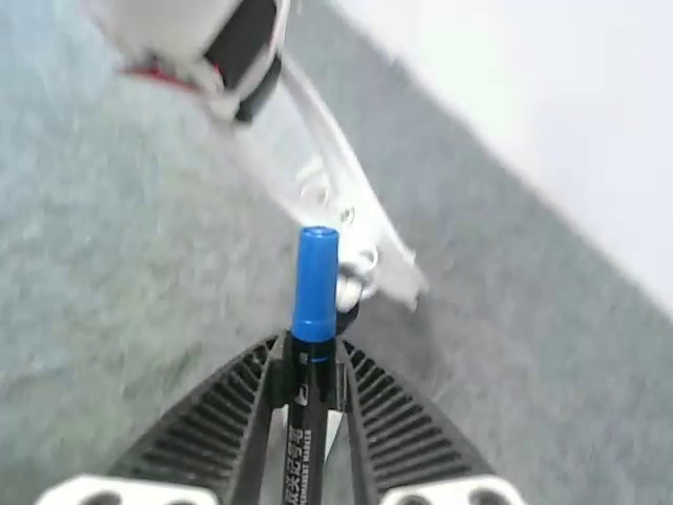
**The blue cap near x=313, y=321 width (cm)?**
1.0 centimeters

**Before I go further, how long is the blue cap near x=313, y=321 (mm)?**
30 millimeters

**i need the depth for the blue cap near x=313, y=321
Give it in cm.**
12.2 centimeters

